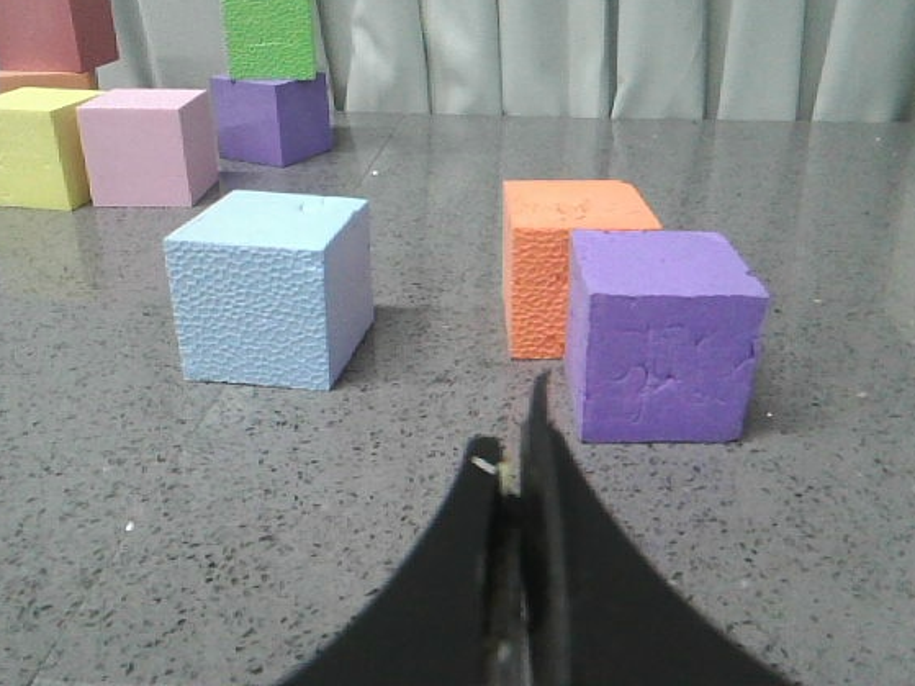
For this image, determine the depth of the purple cube. Answer in m. 0.267 m
does the gripper's pointing line pass within 0.03 m of the purple cube
True or false? false
